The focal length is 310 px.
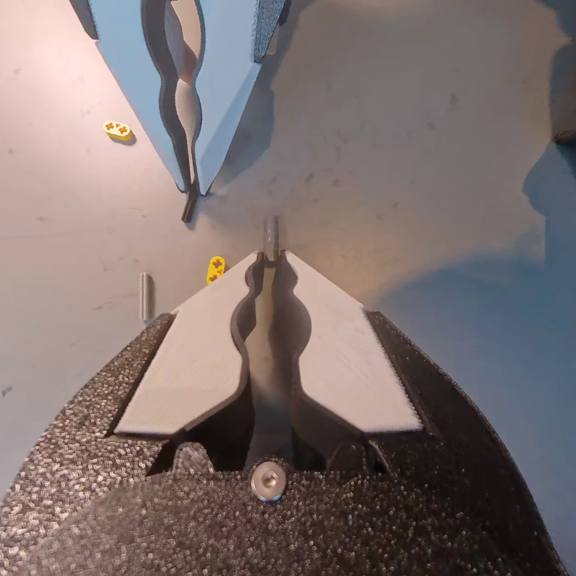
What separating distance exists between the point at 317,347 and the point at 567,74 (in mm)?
227

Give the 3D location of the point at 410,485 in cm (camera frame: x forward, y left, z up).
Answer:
(5.6, -2.2, -3.5)

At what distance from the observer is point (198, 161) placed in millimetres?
141

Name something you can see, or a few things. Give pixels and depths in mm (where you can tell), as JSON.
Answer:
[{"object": "grey axle", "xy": [145, 297], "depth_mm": 146}, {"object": "black axle", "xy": [188, 208], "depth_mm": 157}, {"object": "short grey tube", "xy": [271, 236], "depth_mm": 155}, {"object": "grey table", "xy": [407, 158], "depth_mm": 169}, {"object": "yellow two-hole link", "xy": [216, 269]}]

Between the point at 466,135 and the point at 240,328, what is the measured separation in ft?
0.550

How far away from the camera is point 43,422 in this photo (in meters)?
0.136

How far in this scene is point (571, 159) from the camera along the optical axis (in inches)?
6.69

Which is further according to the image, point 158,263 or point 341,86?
point 341,86

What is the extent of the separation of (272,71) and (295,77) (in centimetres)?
1.4

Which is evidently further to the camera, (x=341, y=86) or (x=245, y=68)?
(x=341, y=86)

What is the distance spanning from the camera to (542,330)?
0.150 m

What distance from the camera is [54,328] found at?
145 millimetres

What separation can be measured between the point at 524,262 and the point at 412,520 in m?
0.155

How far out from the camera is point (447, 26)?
18.8 centimetres

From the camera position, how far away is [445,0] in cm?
19.2

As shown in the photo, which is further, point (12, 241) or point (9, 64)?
point (9, 64)

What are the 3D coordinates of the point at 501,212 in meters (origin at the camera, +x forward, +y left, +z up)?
(0.163, -0.110, 0.039)

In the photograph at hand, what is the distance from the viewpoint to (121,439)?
0.061 meters
